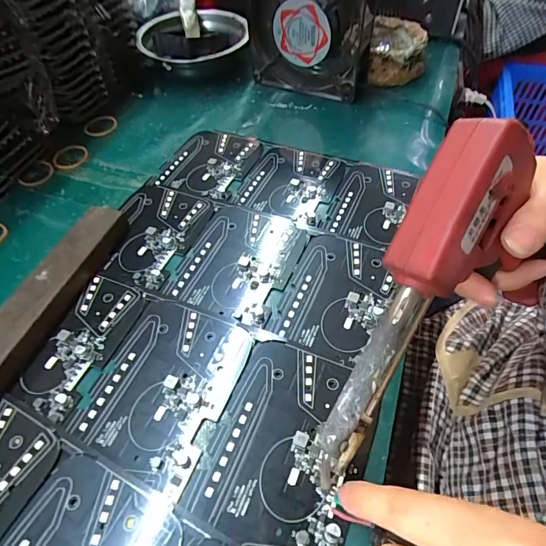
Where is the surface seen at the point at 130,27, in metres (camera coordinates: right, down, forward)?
(-0.155, -0.267, 0.426)

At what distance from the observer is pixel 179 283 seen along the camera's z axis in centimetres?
27.2

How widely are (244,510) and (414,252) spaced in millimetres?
145

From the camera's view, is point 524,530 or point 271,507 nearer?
point 524,530

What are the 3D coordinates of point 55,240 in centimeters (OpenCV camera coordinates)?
(-16.8, -2.5, 30.2)

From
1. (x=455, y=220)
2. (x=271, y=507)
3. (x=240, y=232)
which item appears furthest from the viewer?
(x=240, y=232)

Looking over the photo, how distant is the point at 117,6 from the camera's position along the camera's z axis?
399 millimetres

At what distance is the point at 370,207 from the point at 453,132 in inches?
5.22

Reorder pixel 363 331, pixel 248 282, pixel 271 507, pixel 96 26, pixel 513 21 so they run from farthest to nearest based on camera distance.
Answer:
pixel 513 21 > pixel 96 26 > pixel 248 282 > pixel 363 331 > pixel 271 507

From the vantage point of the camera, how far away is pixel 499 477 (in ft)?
0.79

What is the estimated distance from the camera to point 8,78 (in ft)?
1.01

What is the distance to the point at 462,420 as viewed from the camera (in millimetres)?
284

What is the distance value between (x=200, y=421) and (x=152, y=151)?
26.0 centimetres

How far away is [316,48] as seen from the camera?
15.26 inches

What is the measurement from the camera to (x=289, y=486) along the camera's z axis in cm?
19.3

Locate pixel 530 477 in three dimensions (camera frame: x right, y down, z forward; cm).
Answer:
(14.5, 11.5, 22.0)

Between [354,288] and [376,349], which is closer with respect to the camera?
[376,349]

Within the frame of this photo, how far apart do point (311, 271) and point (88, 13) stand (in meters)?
0.32

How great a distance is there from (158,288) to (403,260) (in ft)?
0.55

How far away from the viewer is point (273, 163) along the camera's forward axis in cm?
35.3

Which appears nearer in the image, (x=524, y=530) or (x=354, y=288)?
(x=524, y=530)

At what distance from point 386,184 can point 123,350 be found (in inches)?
9.43

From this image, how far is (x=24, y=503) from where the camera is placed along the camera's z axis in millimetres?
193
